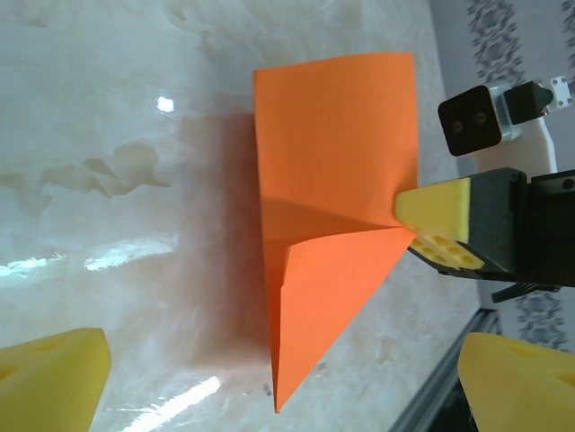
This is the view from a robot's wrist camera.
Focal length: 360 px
Is my end effector aligned on the orange paper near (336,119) inside 2 cm? Return a boolean.
Answer:
false
Please estimate how far the orange paper lies ahead of the gripper tips along its pointing axis. Report lengths in centimetres. Digits only.
Answer:
12.0
